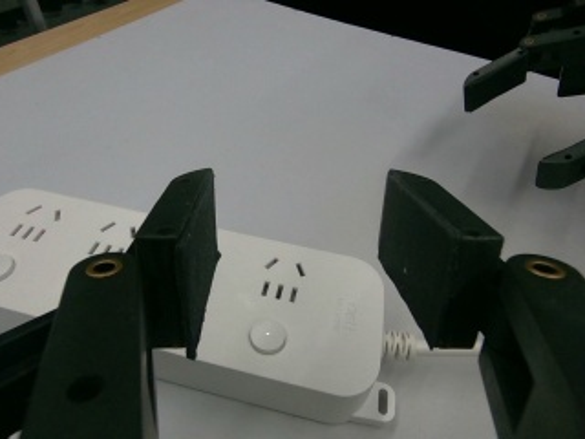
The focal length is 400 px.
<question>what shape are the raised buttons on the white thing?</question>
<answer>round</answer>
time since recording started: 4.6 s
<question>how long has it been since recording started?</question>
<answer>4.6 s</answer>
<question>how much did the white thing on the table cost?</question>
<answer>can't tell from the photo</answer>
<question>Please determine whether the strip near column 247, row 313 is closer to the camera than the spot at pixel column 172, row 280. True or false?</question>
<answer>false</answer>
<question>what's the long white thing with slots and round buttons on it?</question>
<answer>a power strip</answer>
